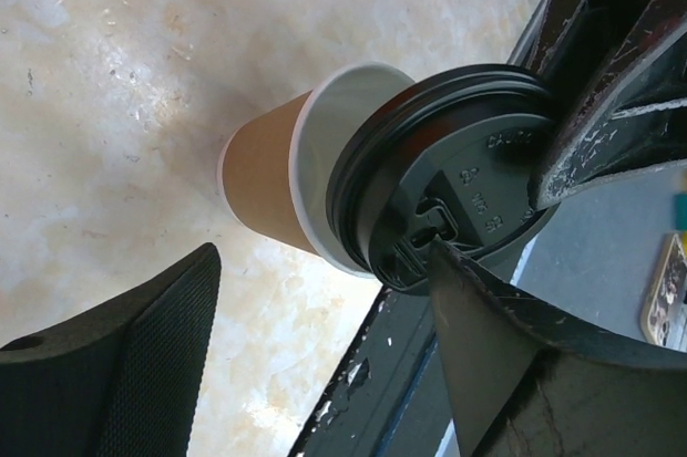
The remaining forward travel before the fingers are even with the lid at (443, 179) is 1.5 centimeters.
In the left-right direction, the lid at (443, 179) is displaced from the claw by 3.6 centimeters to the right.
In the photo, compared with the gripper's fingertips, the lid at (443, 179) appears higher.
